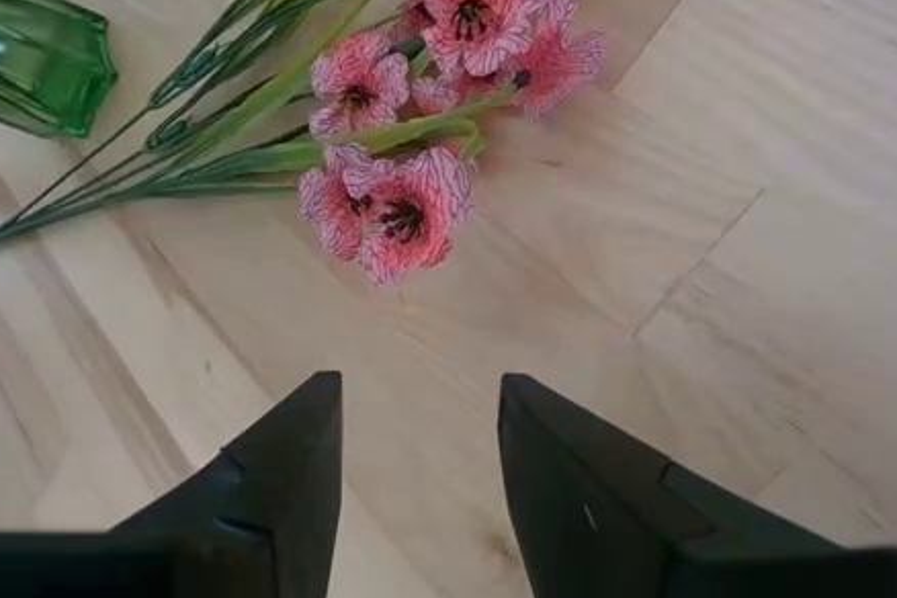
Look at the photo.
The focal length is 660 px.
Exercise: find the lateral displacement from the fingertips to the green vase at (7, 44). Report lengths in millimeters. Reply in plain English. In the left-right direction, the green vase at (7, 44) is displaced from the claw by 158 millimeters left.
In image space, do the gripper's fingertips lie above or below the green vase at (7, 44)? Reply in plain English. The gripper's fingertips appear below the green vase at (7, 44) in the 2D image.
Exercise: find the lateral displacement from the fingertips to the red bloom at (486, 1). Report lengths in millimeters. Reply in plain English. In the left-right direction, the red bloom at (486, 1) is displaced from the claw by 17 millimeters right.
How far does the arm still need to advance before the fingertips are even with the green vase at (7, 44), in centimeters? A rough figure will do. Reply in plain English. Projected onto the approach axis, the distance from the fingertips to the green vase at (7, 44) comes to 19 centimeters.
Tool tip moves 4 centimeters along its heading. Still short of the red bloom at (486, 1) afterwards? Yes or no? yes
